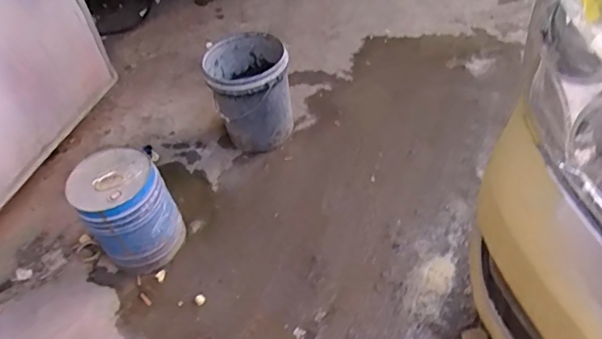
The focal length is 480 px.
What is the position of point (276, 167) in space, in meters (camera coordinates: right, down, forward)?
(-0.102, -0.008, 1.968)

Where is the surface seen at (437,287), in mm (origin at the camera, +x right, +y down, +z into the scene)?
(429, 369, 1509)

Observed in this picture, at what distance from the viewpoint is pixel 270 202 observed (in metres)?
1.818

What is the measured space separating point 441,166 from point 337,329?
76.9 centimetres

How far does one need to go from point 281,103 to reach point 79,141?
969 mm

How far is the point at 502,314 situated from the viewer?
0.918 meters

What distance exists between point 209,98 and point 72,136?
2.115 ft

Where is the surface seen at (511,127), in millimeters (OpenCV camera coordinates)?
(339, -67, 774)

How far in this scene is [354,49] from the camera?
8.073 feet

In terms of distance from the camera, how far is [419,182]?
70.90 inches

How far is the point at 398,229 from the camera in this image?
166.6 cm

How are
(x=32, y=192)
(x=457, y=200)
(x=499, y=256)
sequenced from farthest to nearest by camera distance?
(x=32, y=192), (x=457, y=200), (x=499, y=256)

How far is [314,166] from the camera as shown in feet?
6.331

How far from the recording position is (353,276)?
1571mm

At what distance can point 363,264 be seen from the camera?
5.225ft

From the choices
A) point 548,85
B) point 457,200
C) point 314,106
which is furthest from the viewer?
point 314,106

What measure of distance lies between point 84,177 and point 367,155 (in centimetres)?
104.0

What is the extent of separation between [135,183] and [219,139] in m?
0.669

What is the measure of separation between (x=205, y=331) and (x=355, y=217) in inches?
25.14

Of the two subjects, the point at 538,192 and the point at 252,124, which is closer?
the point at 538,192

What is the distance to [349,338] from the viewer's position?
4.683 ft

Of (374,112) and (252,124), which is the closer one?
(252,124)

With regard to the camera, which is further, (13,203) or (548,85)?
(13,203)
